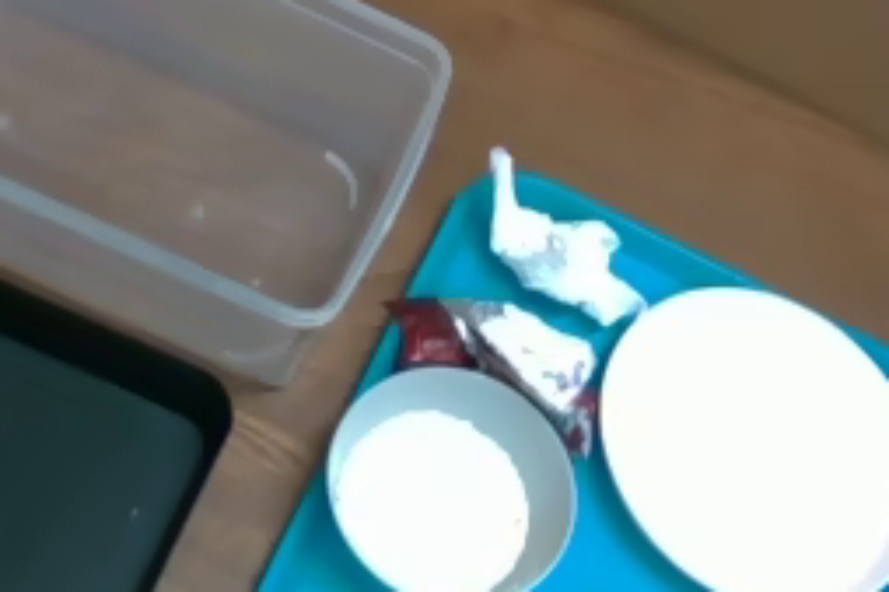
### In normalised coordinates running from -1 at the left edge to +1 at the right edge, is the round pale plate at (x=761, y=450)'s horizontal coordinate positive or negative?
Positive.

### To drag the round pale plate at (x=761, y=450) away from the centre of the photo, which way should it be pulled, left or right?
Right.

